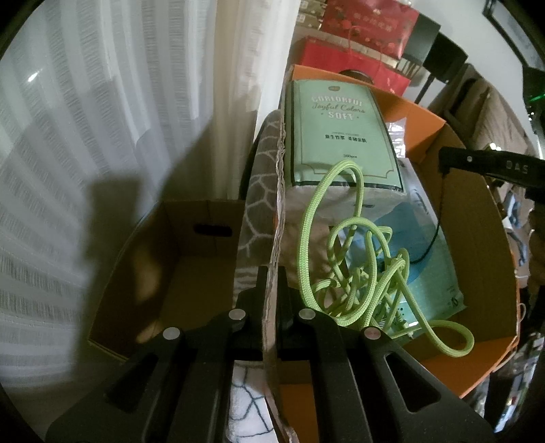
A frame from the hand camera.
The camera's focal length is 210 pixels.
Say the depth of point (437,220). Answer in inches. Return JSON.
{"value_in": 7.7}

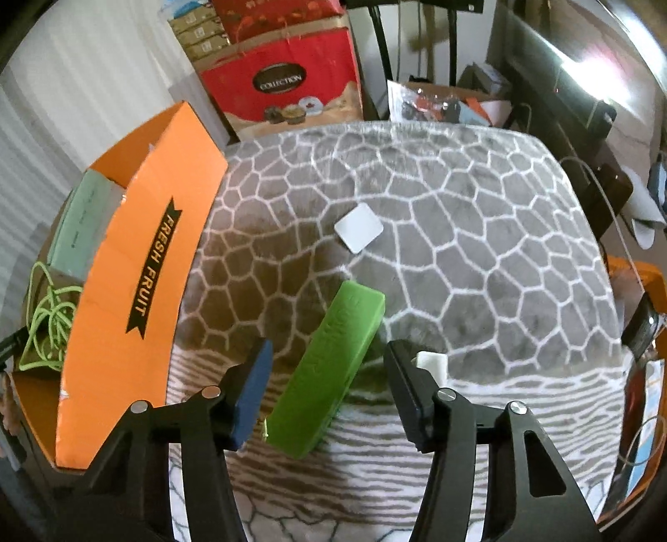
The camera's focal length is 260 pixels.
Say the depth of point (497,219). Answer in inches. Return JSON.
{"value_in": 6.1}

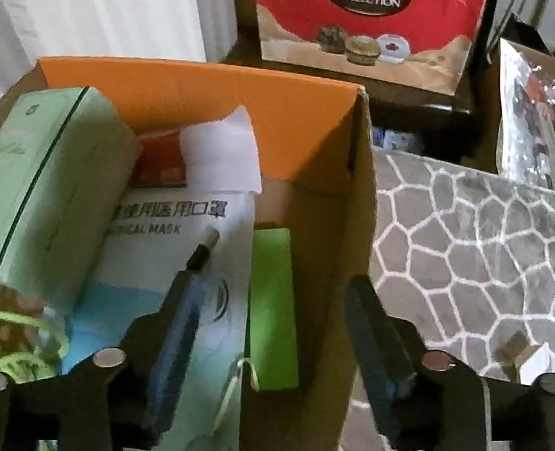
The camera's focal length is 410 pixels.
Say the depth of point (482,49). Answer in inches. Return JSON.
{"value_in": 28.5}

